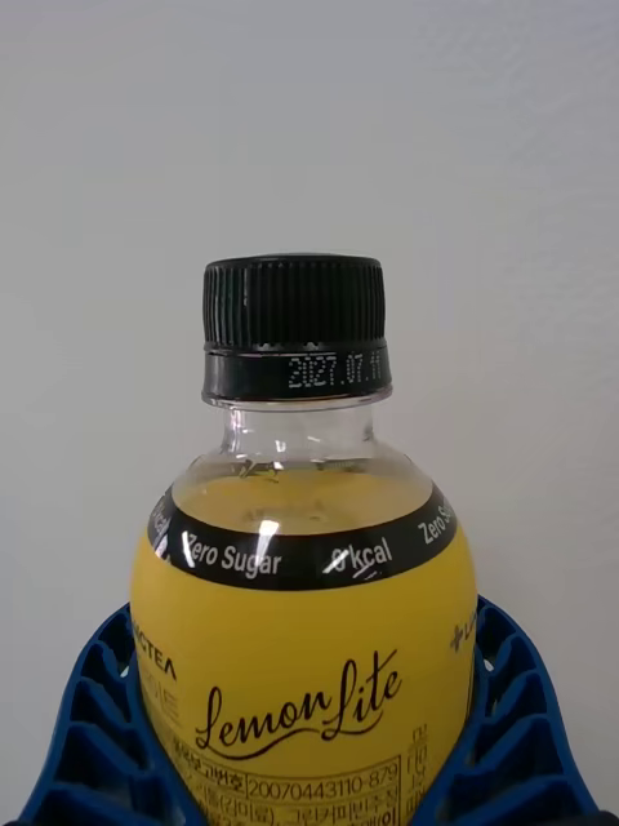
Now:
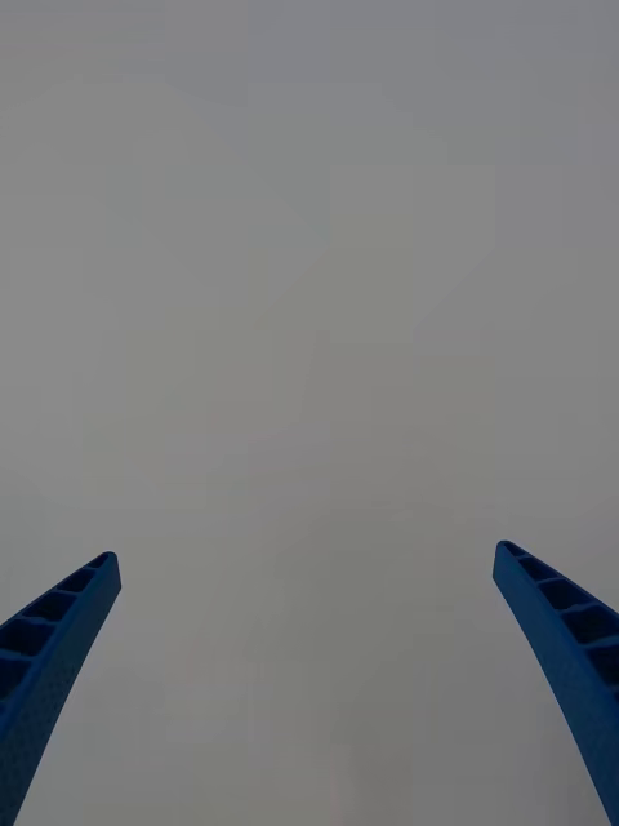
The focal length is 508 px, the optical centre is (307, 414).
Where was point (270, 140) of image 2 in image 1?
out of view
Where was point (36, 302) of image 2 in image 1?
out of view
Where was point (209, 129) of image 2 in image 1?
out of view
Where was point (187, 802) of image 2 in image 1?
out of view
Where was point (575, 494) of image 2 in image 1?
out of view
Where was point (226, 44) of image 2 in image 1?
out of view
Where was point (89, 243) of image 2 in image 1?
out of view
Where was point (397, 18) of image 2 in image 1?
out of view
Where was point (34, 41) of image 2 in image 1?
out of view
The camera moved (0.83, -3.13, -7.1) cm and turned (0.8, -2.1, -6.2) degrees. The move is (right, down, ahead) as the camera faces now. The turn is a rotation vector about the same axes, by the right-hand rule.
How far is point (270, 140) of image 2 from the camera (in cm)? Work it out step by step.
In image 1: out of view, so can't triangulate
Depth by eye ≈ 30.8 cm
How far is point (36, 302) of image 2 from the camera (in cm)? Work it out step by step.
In image 1: out of view, so can't triangulate
Depth by eye ≈ 31.9 cm
